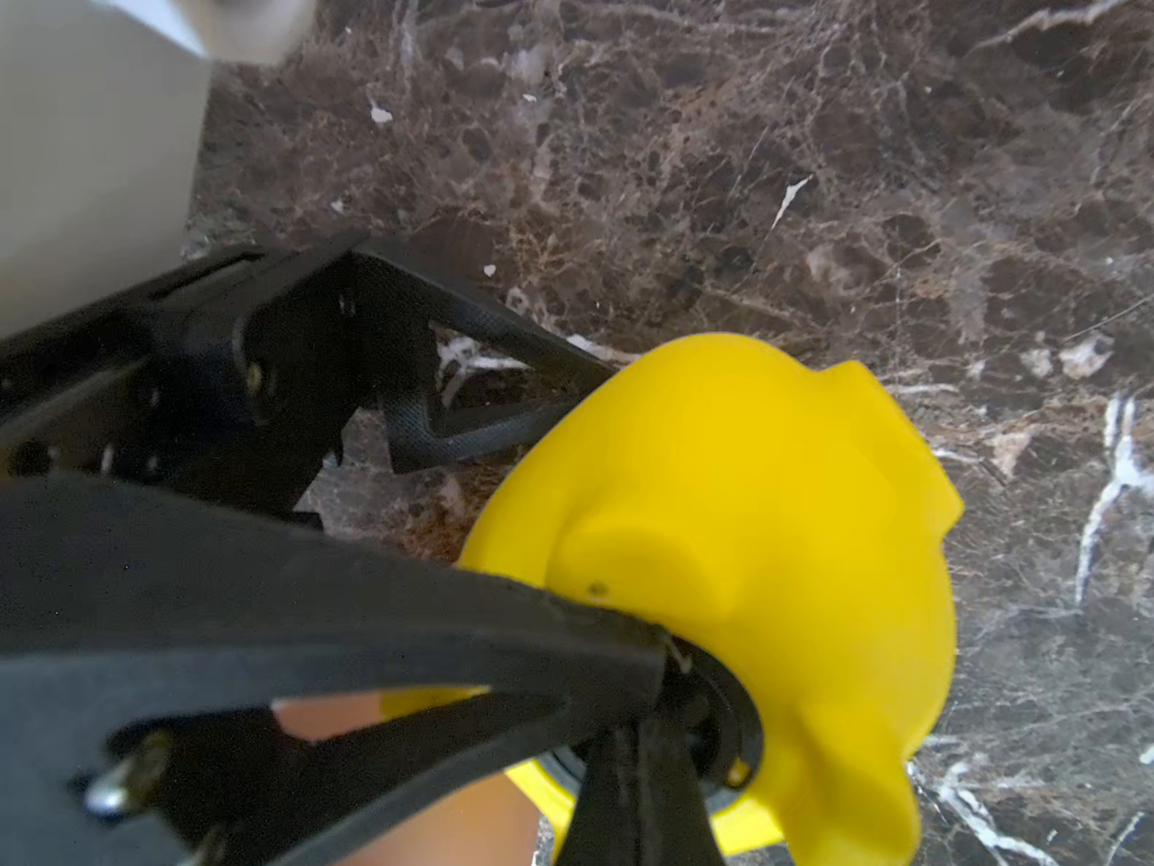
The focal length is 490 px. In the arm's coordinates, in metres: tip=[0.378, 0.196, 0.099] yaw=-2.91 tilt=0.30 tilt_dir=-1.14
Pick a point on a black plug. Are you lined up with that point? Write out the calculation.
Black plug: pixel (728, 727)
Where the gripper would land: (656, 540)
Gap right in the picture ≈ 0.016 m
Gap up in the picture ≈ 0.006 m, after correcting for the viewing angle (in raw pixels, the point is below the landing spot)
Picture right, in the arm's axes = (cos(yaw), sin(yaw)) = (cos(-2.91), sin(-2.91)) = (-0.973, -0.230)
Picture up, in the arm's axes = (-sin(yaw), cos(yaw)) = (0.230, -0.973)
Move = gap right × picture right + gap up × picture up = 0.016 × (-0.973, -0.230) + 0.006 × (0.230, -0.973) = (-0.014, -0.010) m
Target = tip + move = (0.378, 0.196) + (-0.014, -0.010) = (0.364, 0.186) m
Distance to move = √((-0.014)² + (-0.010)²) = 0.017 m
Lined up (within 0.02 m)? 0.017 < 0.02, so yes
